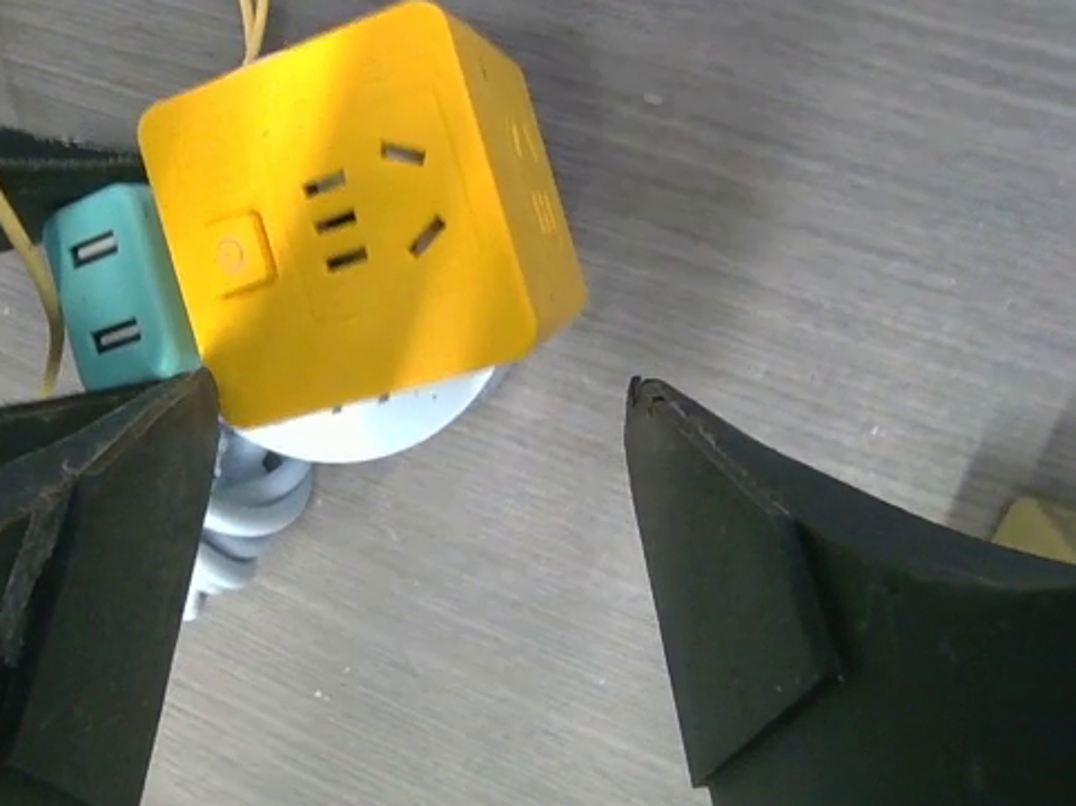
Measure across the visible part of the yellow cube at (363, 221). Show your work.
Physical size ≈ 5.8 cm
Edges: (309, 40), (412, 385)
Size in pixels = √((412 - 309)² + (385 - 40)²) = 360 px
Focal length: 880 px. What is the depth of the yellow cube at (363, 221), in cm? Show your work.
Depth = focal length · physical size / size in pixels = 880 · 5.8 / 360 = 14.2 cm
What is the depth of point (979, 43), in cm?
18.5
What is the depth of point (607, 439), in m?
0.23
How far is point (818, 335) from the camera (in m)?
0.21
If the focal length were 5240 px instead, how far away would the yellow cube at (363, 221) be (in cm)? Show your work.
Depth = focal length · physical size / size in pixels = 5240 · 5.8 / 360 = 84.4 cm
